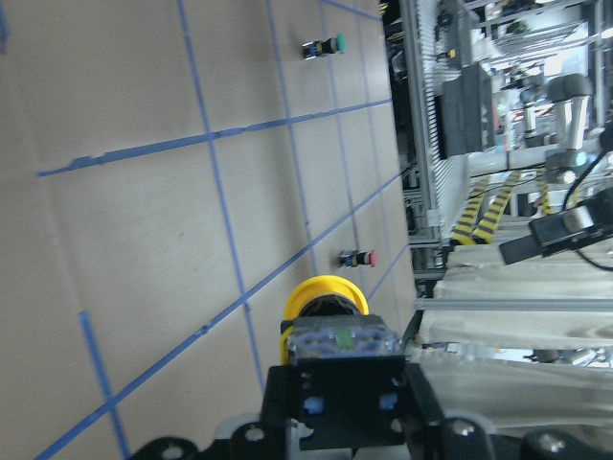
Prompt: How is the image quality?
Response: The image is evenly lit but somewhat soft and grainy.

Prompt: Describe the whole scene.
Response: A dark gripper at the bottom of the view is by a round yellow and black object on a pale surface marked with blue lines. Two small cylindrical parts, one with a green end and one with a red end, also sit on the surface. On the right are metal frames, yellow and black striped markings, pale draped material and other equipment.

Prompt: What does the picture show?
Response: It shows a gripper over a pale surface with blue lines, near a round yellow object and two small parts with coloured ends, with workshop-like equipment to the right.

Prompt: For the point @ [326, 289] and the point at [101, 190], which is farther from the camera?
Response: point at [101, 190]

Prompt: Is the point at [541, 247] more remote from the camera than the point at [425, 155]? (yes/no)
Response: no

